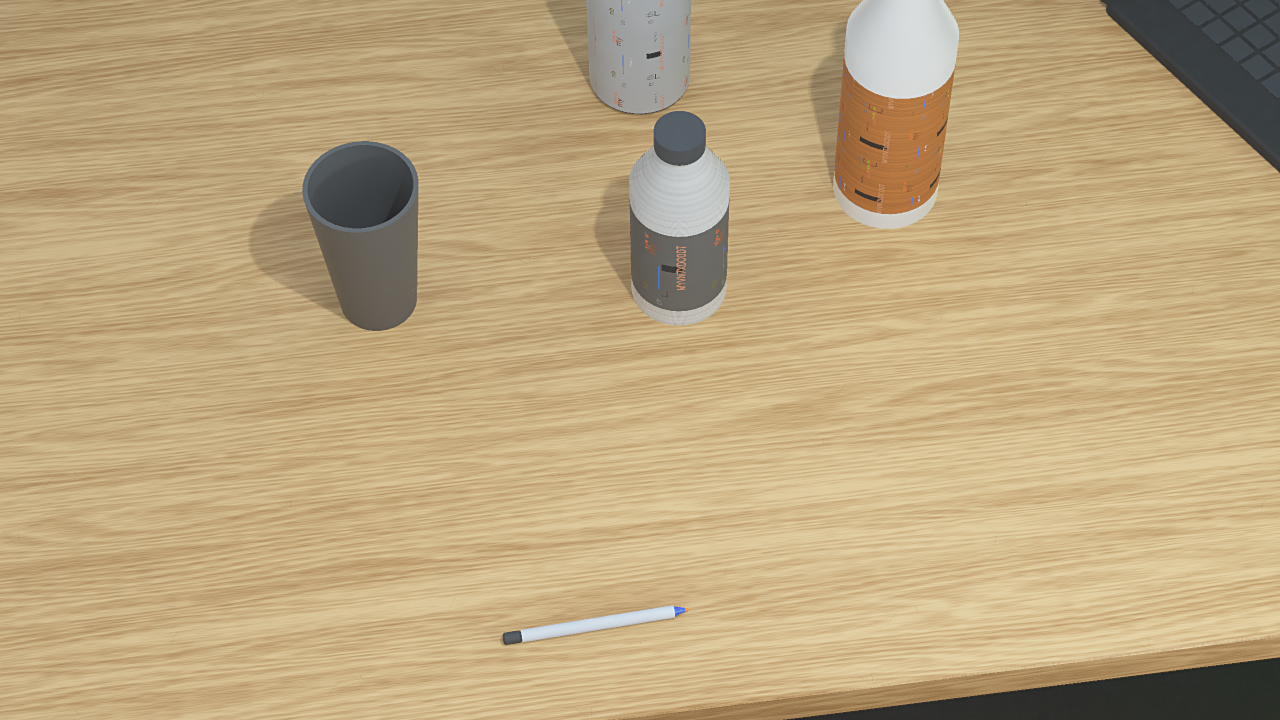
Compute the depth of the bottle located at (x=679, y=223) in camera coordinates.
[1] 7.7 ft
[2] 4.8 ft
2
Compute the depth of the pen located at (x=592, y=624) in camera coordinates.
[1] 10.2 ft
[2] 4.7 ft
2
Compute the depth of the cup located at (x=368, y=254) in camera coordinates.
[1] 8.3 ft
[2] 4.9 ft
2
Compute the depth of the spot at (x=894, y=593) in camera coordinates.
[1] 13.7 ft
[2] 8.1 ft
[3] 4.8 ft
3
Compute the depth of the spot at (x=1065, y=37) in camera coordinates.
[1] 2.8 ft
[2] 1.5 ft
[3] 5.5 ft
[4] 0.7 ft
3
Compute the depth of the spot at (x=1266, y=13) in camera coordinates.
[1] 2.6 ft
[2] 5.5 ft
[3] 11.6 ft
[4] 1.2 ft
2
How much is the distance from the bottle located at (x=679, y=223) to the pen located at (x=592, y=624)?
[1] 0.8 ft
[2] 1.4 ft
1
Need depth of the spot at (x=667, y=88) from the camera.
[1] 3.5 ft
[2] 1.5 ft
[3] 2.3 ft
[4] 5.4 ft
4
